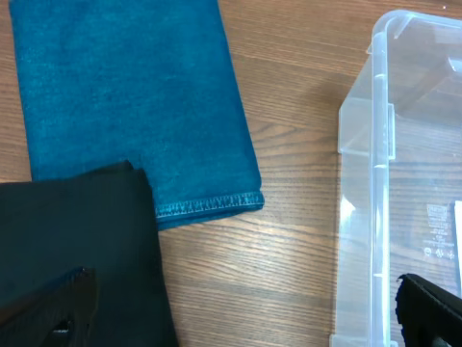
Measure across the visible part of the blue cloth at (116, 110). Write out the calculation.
Real span ≈ 22.1 cm
Edges: (25, 123), (238, 93)
Span in pixels = √((238 - 25)² + (123 - 93)²) = 215 px
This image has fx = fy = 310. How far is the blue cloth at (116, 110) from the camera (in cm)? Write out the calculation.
Depth = focal length · real span / span in pixels = 310 · 22.1 / 215 = 31.9 cm
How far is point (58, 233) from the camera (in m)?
0.258
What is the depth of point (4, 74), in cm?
37.4
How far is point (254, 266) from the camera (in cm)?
33.9
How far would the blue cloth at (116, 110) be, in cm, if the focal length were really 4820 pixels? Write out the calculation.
Depth = focal length · real span / span in pixels = 4820 · 22.1 / 215 = 495.5 cm
